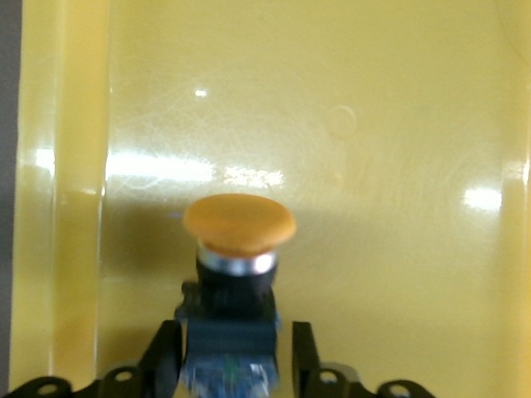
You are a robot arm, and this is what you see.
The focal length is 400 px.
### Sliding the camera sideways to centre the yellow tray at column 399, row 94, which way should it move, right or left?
right

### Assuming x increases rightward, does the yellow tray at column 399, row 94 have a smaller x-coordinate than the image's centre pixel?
no

